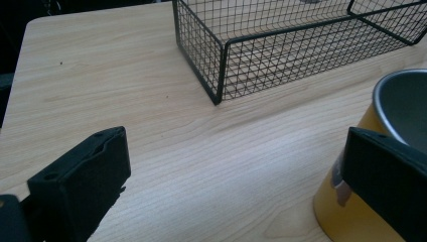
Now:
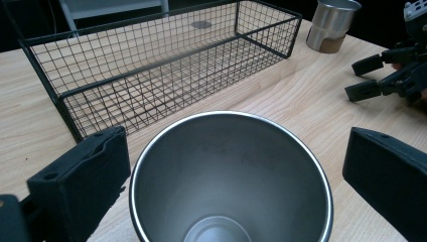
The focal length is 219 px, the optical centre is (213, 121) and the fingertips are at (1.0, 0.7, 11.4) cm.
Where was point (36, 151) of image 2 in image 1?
[174, 92]
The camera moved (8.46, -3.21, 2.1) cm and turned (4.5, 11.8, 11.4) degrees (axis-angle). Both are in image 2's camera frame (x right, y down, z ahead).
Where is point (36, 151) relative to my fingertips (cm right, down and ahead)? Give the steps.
Same point in image 1: (174, 92)
Lens distortion: small
With the camera's turn undone = (174, 92) rotated by (-4.5, -11.8, -11.4) degrees = (122, 121)
Parallax in x = 122 - 36 = 86 px
Pixels from centre = 122 - 213 = -91 px
Depth = (focal length × move right - pixels from centre × move ahead) / parallax = (219 × 8.46 - (-91) × 2.1) / 86 = (1852.74 - (-191.1)) / 86 = 2043.84 / 86 = 23.8 cm
Right of the camera ≈ -19.4 cm
Down from the camera ≈ 3.3 cm
Offset = (right, down, depth) - fingertips = (-19.4, 3.3, 23.8) - (1.0, 0.7, 11.4) = (-20.4, 2.6, 12.4) cm
Between the fingers? no
